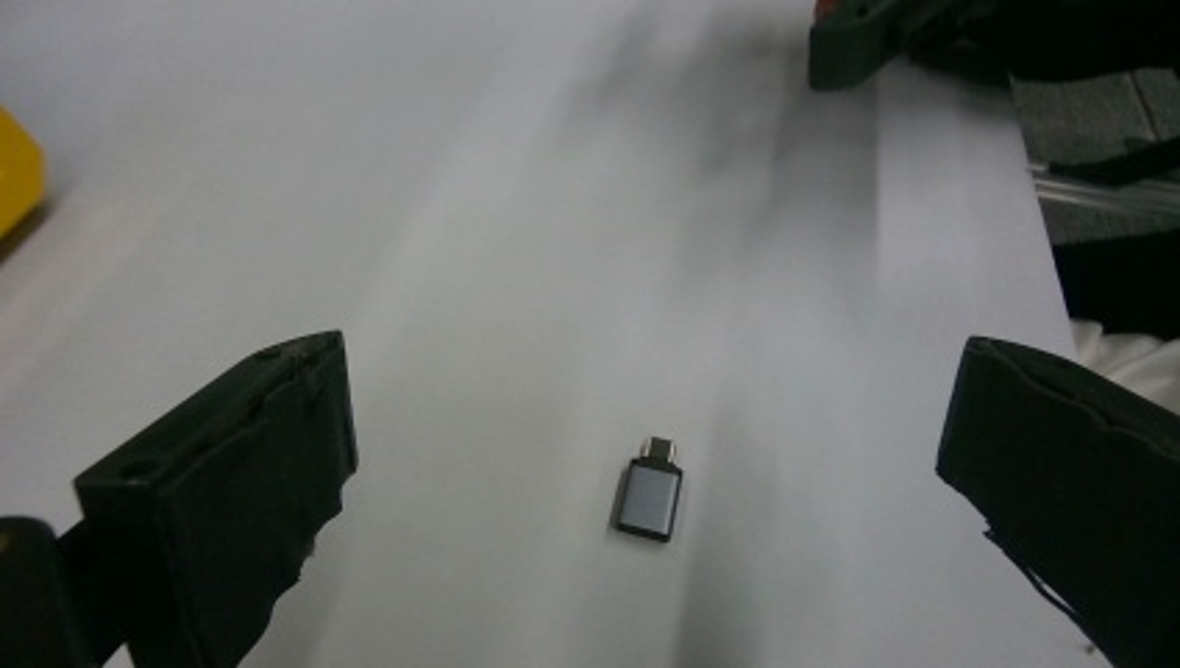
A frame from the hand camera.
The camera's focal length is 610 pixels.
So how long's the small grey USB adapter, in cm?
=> 3 centimetres
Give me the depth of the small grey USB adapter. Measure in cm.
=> 16 centimetres
